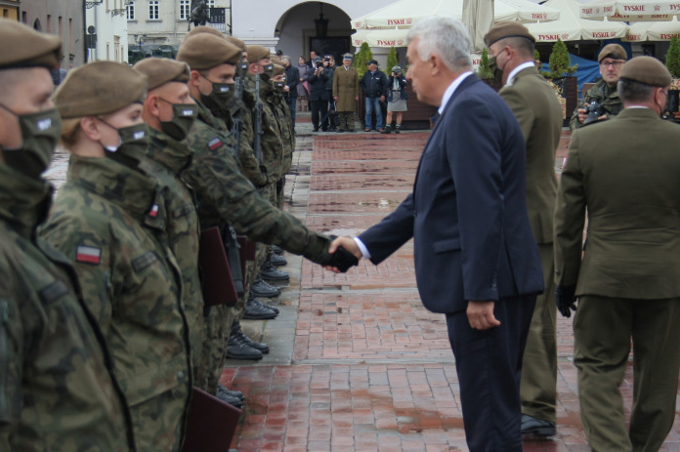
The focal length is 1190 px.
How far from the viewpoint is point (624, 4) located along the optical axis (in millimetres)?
25661

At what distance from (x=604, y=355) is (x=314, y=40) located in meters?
33.4

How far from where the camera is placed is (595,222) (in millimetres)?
5235

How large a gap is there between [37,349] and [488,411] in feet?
8.04

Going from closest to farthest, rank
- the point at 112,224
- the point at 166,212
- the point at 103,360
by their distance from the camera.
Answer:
the point at 103,360 < the point at 112,224 < the point at 166,212

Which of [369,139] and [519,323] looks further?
[369,139]

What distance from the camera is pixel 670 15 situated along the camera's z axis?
25.6 metres

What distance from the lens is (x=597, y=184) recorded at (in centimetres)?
515

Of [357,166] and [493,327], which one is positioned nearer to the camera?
[493,327]

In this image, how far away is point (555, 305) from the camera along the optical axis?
21.3ft

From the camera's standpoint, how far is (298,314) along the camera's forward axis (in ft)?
30.9

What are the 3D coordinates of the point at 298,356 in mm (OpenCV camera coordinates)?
(-280, 882, 7994)

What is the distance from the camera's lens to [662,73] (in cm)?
523

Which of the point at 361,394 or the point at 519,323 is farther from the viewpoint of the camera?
the point at 361,394

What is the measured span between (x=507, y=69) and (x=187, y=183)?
208cm

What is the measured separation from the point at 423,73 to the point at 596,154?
38.7 inches

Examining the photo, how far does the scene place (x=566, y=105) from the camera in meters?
27.3

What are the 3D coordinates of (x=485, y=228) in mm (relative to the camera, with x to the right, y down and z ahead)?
(526, 11, 4324)

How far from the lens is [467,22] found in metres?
20.5

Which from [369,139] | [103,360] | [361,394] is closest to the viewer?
[103,360]

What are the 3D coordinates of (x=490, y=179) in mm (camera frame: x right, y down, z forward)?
(550, -171, 4354)

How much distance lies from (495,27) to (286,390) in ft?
8.16

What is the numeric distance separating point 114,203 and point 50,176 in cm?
1706
